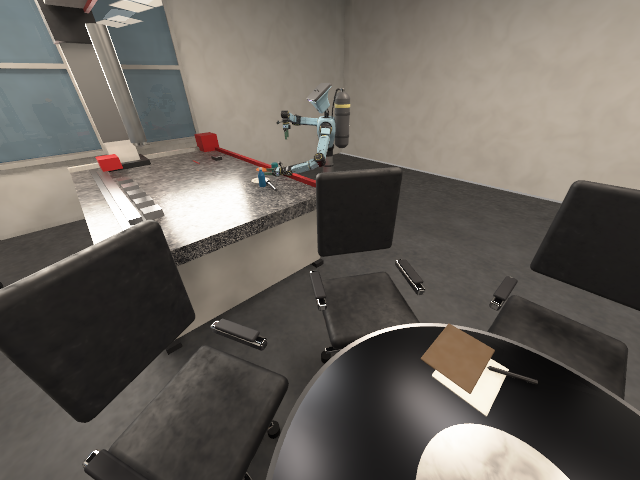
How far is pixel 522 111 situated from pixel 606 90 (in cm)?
85.8

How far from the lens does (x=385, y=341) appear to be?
1.040 metres

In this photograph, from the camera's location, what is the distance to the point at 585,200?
3.817ft

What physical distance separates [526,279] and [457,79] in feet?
12.022

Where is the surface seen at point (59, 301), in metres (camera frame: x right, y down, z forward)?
(-0.694, 0.164, 0.686)

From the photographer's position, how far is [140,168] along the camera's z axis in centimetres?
307.1

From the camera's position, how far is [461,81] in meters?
4.348

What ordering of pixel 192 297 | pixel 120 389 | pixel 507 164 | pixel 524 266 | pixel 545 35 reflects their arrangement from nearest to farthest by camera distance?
pixel 120 389, pixel 192 297, pixel 524 266, pixel 545 35, pixel 507 164

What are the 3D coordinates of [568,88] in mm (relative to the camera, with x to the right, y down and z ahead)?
(3368, -2054, 3493)

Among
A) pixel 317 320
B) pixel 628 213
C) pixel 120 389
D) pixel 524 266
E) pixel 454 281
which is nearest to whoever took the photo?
pixel 120 389

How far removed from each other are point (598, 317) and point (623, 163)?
8.952 ft

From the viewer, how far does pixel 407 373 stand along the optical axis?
926mm

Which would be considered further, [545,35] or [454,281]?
[545,35]

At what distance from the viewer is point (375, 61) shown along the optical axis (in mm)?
5299

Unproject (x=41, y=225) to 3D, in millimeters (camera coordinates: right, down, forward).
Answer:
(-3756, -196, 3475)

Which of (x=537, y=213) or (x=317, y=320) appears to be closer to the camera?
(x=317, y=320)

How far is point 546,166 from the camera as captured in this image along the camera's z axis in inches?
155.72

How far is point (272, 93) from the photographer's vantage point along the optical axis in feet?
16.320

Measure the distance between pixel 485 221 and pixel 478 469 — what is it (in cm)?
341.7

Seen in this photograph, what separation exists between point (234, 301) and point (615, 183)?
5.081 metres

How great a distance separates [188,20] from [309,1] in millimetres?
2382

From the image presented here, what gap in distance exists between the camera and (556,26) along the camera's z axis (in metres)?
3.369

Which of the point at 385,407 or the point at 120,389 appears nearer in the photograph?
the point at 385,407
